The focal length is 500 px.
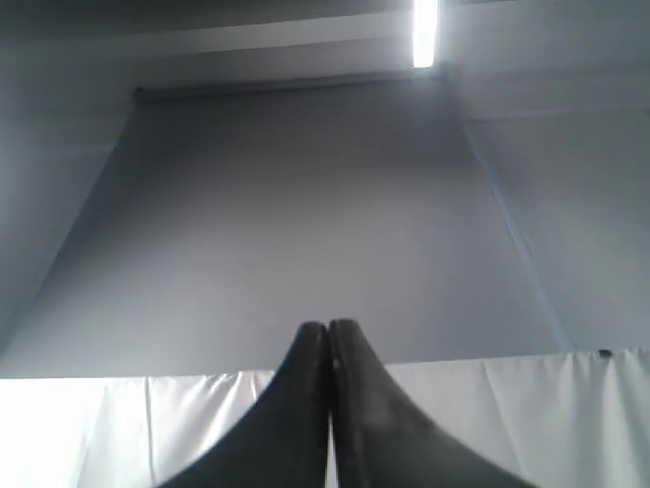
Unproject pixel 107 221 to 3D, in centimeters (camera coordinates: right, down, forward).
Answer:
(-64.2, -0.5, 149.5)

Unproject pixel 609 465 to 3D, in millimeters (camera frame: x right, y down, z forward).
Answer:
(500, 423, 881)

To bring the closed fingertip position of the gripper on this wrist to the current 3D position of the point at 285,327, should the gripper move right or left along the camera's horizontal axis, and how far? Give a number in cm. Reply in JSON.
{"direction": "left", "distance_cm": 8.8}

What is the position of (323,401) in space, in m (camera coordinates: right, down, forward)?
(0.000, 0.032, 0.091)

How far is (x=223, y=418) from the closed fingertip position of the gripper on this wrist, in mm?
972

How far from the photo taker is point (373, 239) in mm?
1322

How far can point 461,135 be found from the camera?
1.645 metres

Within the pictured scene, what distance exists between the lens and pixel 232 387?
1.034 meters

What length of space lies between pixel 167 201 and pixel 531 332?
42.16 inches

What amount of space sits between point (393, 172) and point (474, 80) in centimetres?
73.4

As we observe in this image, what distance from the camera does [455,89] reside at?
1.928 meters

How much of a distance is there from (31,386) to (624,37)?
219.5cm

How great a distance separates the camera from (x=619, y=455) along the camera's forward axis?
2.916 ft

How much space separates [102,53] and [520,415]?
6.253 ft

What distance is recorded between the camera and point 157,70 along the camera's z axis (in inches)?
79.57

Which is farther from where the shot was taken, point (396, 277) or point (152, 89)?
point (152, 89)

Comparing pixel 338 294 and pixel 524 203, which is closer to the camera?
pixel 338 294

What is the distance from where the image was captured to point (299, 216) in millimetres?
1419

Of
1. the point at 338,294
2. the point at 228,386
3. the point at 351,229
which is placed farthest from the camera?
the point at 351,229

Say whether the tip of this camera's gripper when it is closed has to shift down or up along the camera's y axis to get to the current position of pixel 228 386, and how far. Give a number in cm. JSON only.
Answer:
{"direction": "down", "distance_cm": 30.4}

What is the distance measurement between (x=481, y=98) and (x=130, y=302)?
1.430m

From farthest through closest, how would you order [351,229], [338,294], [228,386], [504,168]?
[504,168], [351,229], [338,294], [228,386]

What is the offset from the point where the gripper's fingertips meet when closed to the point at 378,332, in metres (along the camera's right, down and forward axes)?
(0.119, 0.209, 0.985)

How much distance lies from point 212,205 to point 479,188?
782mm

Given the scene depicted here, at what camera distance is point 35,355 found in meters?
1.171

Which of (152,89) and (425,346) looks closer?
(425,346)

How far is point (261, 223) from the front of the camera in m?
1.412
